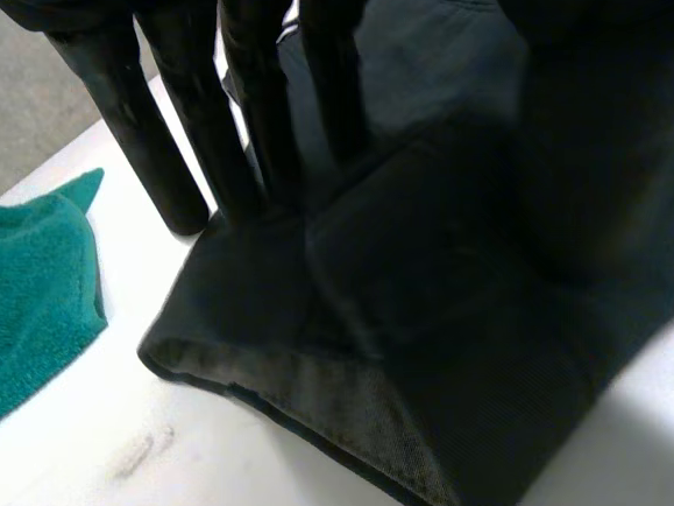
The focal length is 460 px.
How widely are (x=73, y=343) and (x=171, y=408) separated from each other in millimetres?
78

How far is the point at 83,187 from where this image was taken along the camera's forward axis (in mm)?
375

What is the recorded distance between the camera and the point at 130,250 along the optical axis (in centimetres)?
27.0

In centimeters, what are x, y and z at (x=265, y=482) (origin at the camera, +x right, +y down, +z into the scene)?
(-2.4, 7.8, 15.3)

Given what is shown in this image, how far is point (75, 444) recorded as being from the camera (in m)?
0.186

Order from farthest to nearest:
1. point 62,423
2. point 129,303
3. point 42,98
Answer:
point 42,98 → point 129,303 → point 62,423

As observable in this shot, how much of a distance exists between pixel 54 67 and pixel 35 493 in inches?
21.92

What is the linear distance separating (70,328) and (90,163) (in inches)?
13.50

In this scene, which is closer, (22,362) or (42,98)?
(22,362)

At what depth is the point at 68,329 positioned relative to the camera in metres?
0.227

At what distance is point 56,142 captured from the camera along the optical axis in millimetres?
595

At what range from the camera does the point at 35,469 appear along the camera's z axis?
184 mm

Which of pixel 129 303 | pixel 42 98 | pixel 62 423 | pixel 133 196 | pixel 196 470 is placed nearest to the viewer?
pixel 196 470

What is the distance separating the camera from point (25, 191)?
550 mm

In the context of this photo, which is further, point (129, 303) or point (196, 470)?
point (129, 303)

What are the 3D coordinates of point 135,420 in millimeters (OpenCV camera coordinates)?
(-83, 69, 185)

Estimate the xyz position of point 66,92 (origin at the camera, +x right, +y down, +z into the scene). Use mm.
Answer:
(-346, -205, 581)

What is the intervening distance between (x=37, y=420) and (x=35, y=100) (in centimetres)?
51.4

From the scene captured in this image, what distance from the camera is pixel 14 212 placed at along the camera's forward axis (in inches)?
14.70

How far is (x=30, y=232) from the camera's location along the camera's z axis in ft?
0.970

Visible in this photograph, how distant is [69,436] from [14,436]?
0.032m

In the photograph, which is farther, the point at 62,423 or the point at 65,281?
the point at 65,281
